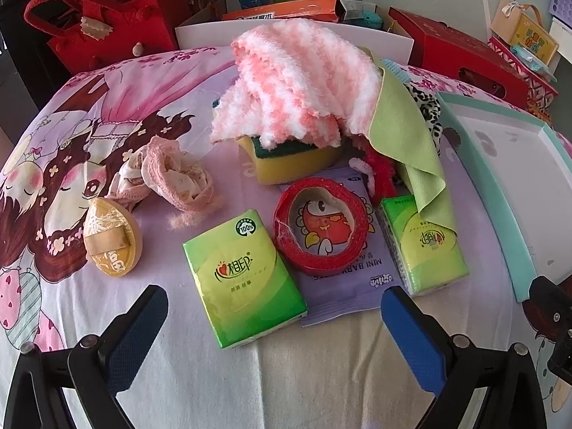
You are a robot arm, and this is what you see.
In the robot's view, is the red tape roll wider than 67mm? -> no
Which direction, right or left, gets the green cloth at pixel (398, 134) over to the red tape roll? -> left
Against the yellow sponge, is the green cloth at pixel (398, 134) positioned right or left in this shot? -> right
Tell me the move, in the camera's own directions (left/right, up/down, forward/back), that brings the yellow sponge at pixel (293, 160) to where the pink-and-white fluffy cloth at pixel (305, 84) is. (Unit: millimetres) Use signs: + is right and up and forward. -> (+5, +40, -25)
